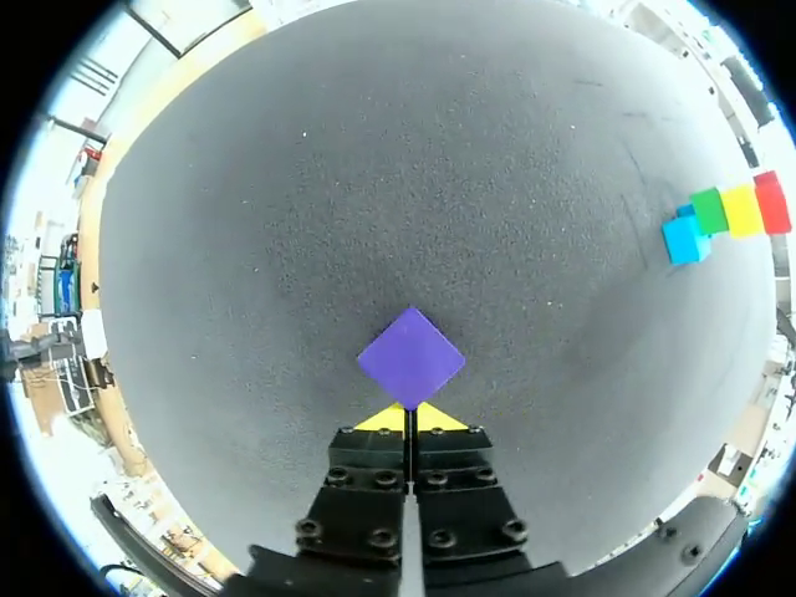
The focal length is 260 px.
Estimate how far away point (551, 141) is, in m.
0.118
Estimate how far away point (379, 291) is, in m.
0.123
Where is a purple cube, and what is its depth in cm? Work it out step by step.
Location: (411, 358)
Edges: (382, 388), (440, 332)
Size in the image = √((440 - 382)² + (388 - 332)²) = 81 px
Physical size ≈ 3.1 cm
Depth = focal length · physical size / size in the image = 260 · 3.1 / 81 = 10.0 cm
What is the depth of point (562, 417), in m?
0.123
